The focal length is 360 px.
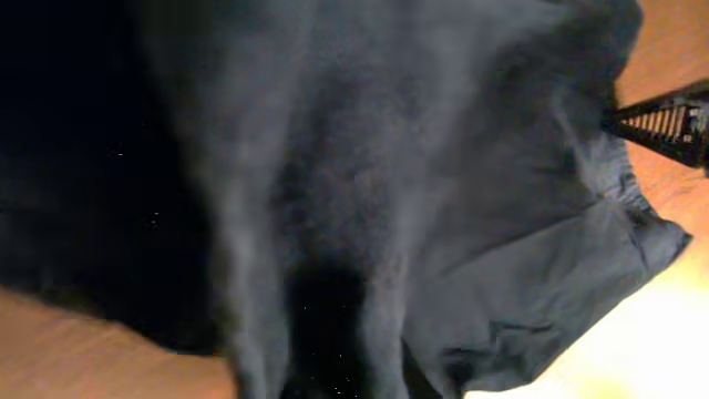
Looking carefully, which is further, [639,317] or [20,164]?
[639,317]

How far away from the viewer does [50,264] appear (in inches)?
6.02

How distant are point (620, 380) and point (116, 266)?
442 millimetres

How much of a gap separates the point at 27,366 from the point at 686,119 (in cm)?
45.9

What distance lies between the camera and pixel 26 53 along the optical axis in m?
0.15

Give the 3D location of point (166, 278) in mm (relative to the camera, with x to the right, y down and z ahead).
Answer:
(-91, 38, 172)

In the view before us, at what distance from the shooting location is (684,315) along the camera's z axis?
0.41m

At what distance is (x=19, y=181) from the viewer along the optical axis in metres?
0.15

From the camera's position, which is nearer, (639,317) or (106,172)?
(106,172)

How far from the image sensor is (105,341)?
0.529ft

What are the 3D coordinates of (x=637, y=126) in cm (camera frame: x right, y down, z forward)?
(25.9, -6.8, 32.8)

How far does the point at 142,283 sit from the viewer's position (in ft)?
0.55

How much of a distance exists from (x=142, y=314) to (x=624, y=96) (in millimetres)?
449

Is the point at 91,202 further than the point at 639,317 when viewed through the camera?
No

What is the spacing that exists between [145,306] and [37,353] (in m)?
0.04

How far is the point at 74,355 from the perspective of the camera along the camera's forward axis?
157 mm

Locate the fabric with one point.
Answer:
(444, 166)

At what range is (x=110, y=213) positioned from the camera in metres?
0.16
